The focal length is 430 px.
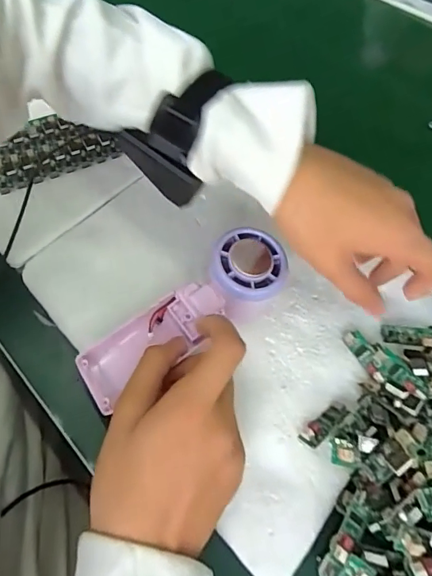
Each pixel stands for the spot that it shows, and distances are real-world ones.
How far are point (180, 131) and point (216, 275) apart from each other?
116 mm

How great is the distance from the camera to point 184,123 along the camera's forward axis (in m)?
0.255

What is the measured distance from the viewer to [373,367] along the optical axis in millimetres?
374

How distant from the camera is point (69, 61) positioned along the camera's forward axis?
0.237 m

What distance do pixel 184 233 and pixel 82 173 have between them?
11.9 cm

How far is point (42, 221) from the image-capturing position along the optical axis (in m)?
0.381

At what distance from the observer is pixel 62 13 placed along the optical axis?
232 mm

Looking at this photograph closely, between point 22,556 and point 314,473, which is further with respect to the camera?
point 22,556

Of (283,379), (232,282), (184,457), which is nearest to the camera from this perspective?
(184,457)

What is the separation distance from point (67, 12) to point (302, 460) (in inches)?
13.23

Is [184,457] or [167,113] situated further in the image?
[184,457]

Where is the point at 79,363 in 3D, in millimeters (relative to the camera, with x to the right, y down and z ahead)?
(-97, 46, 322)

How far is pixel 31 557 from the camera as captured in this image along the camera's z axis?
1.414 feet

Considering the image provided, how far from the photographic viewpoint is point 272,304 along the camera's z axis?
1.277 ft

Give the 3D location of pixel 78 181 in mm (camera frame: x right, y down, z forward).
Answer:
(-136, -104, 402)

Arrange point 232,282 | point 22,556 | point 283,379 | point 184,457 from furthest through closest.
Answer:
1. point 22,556
2. point 283,379
3. point 232,282
4. point 184,457

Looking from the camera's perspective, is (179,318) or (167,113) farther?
(179,318)

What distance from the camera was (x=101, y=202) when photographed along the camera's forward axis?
39.9cm

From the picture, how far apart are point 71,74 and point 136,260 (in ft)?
0.594

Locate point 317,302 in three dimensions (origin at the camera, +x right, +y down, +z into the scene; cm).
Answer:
(8.1, 0.3, 39.9)

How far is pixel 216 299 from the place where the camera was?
0.346 metres

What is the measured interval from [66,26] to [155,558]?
29.8cm

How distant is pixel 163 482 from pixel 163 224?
0.661ft
